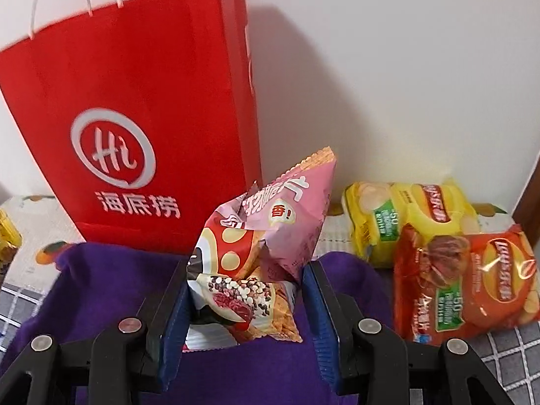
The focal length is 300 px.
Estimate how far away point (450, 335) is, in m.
0.205
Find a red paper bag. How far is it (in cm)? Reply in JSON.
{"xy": [130, 99], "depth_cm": 20.2}
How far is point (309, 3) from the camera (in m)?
0.255
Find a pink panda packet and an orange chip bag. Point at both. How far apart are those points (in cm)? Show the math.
Pink panda packet: at (253, 247), depth ≈ 10.3 cm
Orange chip bag: at (455, 285), depth ≈ 21.4 cm
Difference across the image ≈ 19.3 cm
Depth difference = 21.4 − 10.3 = 11.1 cm
Straight-line distance = √(difference across the image² + depth difference²) = √(19.3² + 11.1²) = 22.3 cm
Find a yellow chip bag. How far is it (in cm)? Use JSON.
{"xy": [379, 210], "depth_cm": 29.6}
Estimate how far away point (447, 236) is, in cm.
24.7
